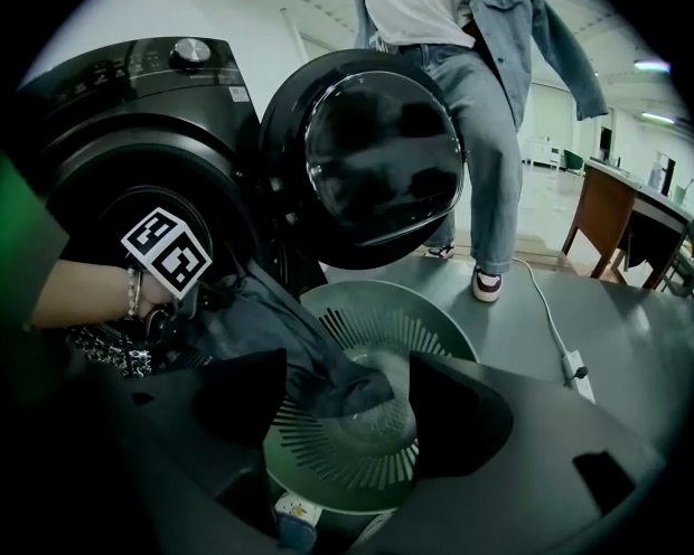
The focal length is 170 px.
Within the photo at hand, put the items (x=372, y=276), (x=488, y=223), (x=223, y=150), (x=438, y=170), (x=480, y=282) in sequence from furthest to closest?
1. (x=372, y=276)
2. (x=480, y=282)
3. (x=488, y=223)
4. (x=438, y=170)
5. (x=223, y=150)

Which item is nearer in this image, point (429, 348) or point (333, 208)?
point (333, 208)

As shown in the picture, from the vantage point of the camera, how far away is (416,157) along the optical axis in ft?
0.87

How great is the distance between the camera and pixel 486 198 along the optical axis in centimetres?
34.2

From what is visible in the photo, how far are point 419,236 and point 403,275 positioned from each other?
0.32 metres

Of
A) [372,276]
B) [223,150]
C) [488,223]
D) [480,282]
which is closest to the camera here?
[223,150]

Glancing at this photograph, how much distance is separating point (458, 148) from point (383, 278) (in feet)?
1.79

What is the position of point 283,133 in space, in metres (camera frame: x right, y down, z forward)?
(-0.095, -0.213, 0.195)

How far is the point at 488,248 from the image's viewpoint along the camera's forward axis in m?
0.41

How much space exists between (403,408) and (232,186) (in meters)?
0.61

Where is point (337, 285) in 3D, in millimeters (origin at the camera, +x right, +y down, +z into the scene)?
(-19, 16, 329)

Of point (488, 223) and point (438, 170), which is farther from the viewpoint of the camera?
point (488, 223)

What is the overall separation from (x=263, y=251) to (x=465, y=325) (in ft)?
1.97

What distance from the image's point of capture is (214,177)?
20.0 cm

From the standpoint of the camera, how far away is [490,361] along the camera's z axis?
0.36 m

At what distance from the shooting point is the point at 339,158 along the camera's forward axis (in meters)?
0.23

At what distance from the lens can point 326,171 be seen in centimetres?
23.1

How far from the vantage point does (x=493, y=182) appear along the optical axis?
0.986 ft

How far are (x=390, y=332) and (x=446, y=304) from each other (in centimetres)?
28.8

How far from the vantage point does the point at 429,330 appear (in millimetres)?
272

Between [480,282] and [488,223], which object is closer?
[488,223]

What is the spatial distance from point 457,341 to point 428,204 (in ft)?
0.89

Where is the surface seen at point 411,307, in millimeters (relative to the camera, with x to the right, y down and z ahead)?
(113, 52, 283)
